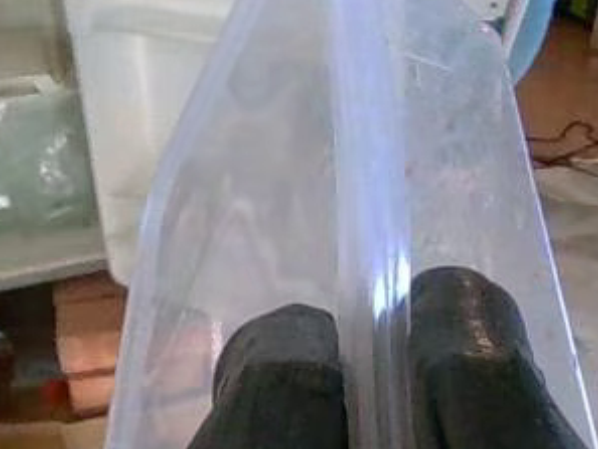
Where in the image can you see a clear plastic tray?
[341,107]

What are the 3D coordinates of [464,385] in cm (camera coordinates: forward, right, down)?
(7.2, 1.5, 1.4)

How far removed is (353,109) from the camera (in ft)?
0.35

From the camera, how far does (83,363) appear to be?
3.623ft

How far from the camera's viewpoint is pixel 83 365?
3.627ft

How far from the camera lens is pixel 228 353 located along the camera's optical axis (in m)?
0.08

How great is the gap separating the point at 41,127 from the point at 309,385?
1150 mm

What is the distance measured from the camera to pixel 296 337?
3.14 inches

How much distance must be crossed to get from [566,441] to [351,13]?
0.07 m

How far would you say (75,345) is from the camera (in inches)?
42.98

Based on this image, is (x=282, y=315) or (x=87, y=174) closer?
(x=282, y=315)

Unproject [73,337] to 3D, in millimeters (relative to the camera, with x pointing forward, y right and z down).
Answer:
(1090, -303, 152)

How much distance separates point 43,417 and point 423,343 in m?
1.22

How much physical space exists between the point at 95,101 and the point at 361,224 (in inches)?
35.76

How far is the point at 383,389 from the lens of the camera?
8.0 centimetres

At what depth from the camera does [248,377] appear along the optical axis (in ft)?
0.24
